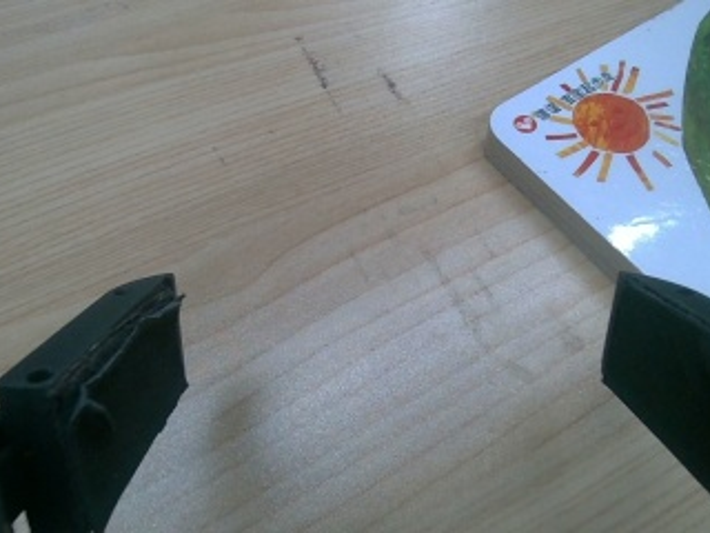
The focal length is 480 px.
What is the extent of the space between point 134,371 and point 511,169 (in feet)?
0.380

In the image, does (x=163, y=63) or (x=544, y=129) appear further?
(x=163, y=63)

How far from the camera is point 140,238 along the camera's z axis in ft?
0.452

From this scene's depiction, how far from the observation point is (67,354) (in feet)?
0.206

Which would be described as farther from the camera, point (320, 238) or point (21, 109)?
point (21, 109)

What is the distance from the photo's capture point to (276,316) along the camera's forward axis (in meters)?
0.128

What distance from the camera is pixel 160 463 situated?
0.111 metres

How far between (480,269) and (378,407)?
0.047 m

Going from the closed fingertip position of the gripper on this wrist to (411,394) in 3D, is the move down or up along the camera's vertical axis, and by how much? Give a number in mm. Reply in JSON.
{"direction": "down", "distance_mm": 25}

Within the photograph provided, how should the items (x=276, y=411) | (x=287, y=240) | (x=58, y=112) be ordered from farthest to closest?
(x=58, y=112), (x=287, y=240), (x=276, y=411)

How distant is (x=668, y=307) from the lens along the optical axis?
0.251 feet

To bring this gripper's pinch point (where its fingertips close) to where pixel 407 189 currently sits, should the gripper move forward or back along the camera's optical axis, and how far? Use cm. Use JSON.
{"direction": "forward", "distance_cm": 3.3}

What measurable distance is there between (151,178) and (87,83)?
0.174 ft

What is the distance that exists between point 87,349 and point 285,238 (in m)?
0.078

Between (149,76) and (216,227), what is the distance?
0.233 feet

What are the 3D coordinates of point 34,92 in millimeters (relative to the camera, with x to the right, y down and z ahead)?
(-114, -62, 165)

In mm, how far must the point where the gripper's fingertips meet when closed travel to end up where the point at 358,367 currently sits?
22

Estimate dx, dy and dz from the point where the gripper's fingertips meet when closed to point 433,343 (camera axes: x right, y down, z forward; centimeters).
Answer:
(1.4, 1.3, 1.2)

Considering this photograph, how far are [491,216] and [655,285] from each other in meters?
0.063

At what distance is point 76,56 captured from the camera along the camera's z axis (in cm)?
17.3

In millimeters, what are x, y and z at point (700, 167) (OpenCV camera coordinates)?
(95, -27, 135)

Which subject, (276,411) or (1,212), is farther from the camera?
(1,212)

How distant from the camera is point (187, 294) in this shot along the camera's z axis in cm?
13.0

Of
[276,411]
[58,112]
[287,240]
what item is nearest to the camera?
[276,411]

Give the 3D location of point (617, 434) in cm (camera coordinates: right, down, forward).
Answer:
(6.2, 3.9, 11.4)

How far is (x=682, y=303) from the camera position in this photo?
0.250 ft

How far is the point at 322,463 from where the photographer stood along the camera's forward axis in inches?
4.39
